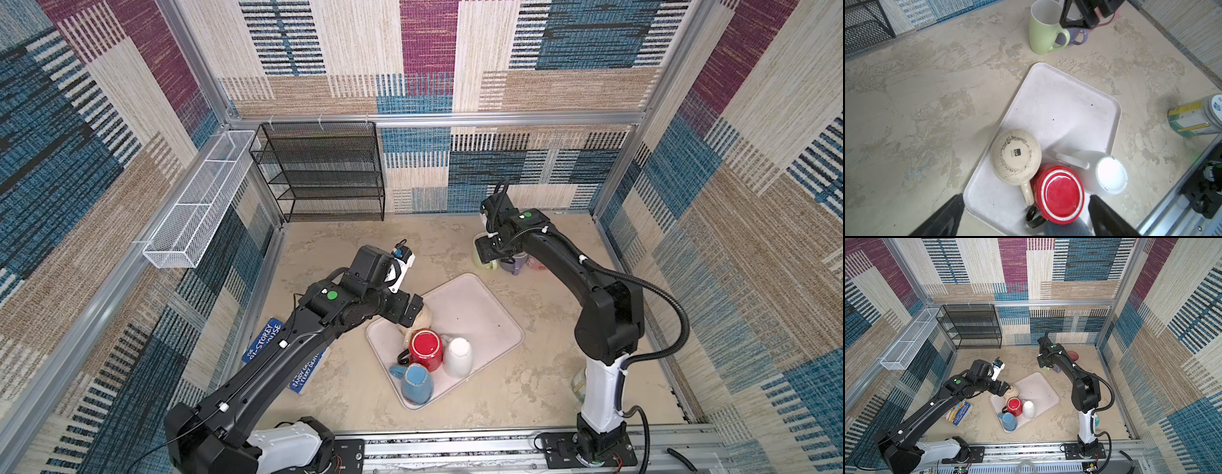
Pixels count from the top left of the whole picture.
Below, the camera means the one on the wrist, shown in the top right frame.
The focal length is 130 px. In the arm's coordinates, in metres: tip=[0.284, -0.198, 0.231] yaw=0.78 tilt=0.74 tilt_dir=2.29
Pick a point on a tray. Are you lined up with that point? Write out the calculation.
Tray: pixel (1059, 106)
Going straight down, the gripper lands at: (1020, 169)
Offset right in the image ≈ 0.105 m
Offset up in the image ≈ 0.138 m
Image right, in the arm's axes = (cos(yaw), sin(yaw)) = (cos(0.78), sin(0.78)) = (0.711, 0.703)
Image up, in the arm's axes = (-sin(yaw), cos(yaw)) = (-0.703, 0.711)
Move = offset right · image right + offset up · image up = 0.105 · (0.711, 0.703) + 0.138 · (-0.703, 0.711) = (-0.022, 0.172) m
New position = tip + move = (0.284, -0.198) + (-0.022, 0.172) = (0.262, -0.026) m
Length of the move = √((-0.022)² + 0.172²) = 0.173 m
Lined up (within 0.02 m)? 0.173 ≥ 0.02, so no
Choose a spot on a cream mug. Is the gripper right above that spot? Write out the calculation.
Cream mug: pixel (1015, 156)
Going straight down, the gripper lands at: (1020, 169)
Offset right in the image ≈ -0.010 m
Offset up in the image ≈ 0.020 m
Image right, in the arm's axes = (cos(yaw), sin(yaw)) = (cos(0.78), sin(0.78)) = (0.711, 0.703)
Image up, in the arm's axes = (-sin(yaw), cos(yaw)) = (-0.703, 0.711)
Move = offset right · image right + offset up · image up = -0.010 · (0.711, 0.703) + 0.020 · (-0.703, 0.711) = (-0.021, 0.007) m
New position = tip + move = (0.284, -0.198) + (-0.021, 0.007) = (0.263, -0.191) m
Length of the move = √((-0.021)² + 0.007²) = 0.022 m
Lined up (within 0.02 m)? 0.022 ≥ 0.02, so no
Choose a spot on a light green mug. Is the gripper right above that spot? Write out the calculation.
Light green mug: pixel (1041, 30)
Going straight down, the gripper lands at: (1020, 169)
Offset right in the image ≈ 0.050 m
Offset up in the image ≈ 0.289 m
Image right, in the arm's axes = (cos(yaw), sin(yaw)) = (cos(0.78), sin(0.78)) = (0.711, 0.703)
Image up, in the arm's axes = (-sin(yaw), cos(yaw)) = (-0.703, 0.711)
Move = offset right · image right + offset up · image up = 0.050 · (0.711, 0.703) + 0.289 · (-0.703, 0.711) = (-0.168, 0.241) m
New position = tip + move = (0.284, -0.198) + (-0.168, 0.241) = (0.116, 0.043) m
Length of the move = √((-0.168)² + 0.241²) = 0.294 m
Lined up (within 0.02 m)? 0.294 ≥ 0.02, so no
